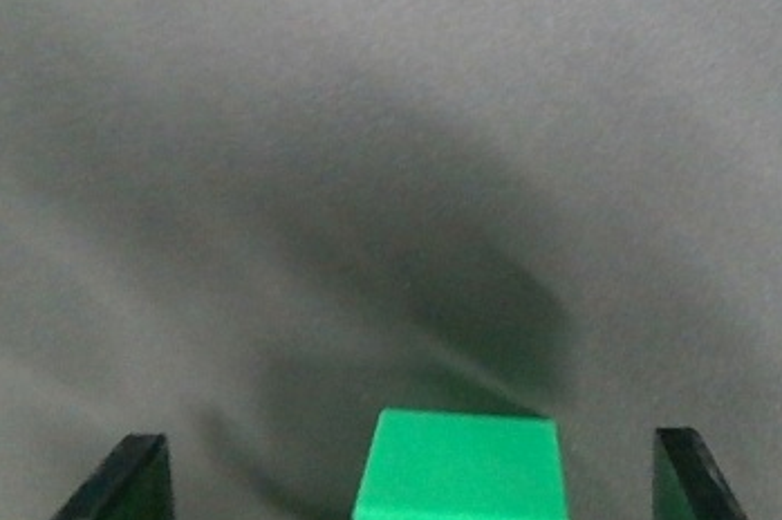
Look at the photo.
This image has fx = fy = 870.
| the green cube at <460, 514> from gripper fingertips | 0.032 m. |
